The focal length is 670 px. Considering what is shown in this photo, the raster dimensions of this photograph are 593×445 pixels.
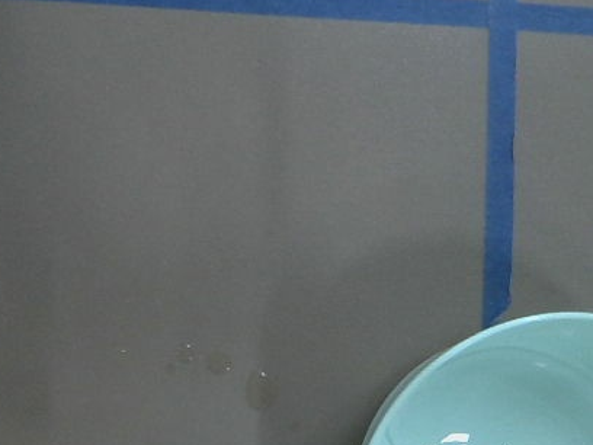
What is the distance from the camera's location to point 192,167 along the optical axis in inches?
8.73

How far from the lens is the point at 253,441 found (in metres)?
0.22

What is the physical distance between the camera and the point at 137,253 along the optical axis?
8.60 inches

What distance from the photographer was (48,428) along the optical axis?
8.36 inches

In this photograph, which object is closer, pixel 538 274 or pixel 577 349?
pixel 577 349

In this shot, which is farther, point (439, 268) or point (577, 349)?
point (439, 268)

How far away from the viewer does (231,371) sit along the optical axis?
0.719 feet

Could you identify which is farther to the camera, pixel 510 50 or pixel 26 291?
pixel 510 50

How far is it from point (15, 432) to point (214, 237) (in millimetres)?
88

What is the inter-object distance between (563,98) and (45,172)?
0.18 meters

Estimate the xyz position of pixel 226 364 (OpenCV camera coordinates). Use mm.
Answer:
(-23, 46, 219)

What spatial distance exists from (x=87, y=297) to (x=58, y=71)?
74 mm

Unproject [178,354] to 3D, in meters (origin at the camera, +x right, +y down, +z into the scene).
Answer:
(-0.038, 0.043, 0.218)

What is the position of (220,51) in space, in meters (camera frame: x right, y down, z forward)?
(-0.026, -0.057, 0.225)

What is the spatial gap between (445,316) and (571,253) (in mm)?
49

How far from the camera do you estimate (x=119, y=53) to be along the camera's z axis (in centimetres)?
22.2

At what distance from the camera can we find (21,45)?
0.22m

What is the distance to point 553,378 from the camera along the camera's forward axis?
223 millimetres

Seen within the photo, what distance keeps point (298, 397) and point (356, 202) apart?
0.07 metres

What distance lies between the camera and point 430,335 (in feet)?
0.74

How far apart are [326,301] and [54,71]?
117 millimetres
